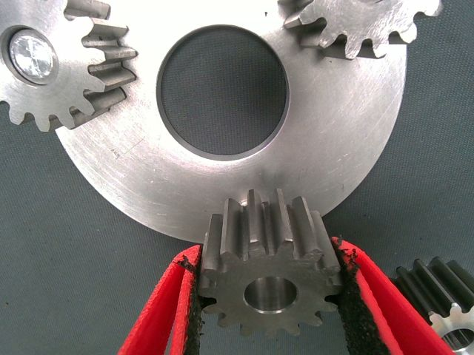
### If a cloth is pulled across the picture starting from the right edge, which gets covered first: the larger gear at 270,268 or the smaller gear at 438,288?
the smaller gear

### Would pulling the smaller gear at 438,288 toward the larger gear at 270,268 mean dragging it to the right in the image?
no

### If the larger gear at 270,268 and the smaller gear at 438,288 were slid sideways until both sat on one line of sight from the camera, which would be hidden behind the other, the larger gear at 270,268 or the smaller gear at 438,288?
the smaller gear

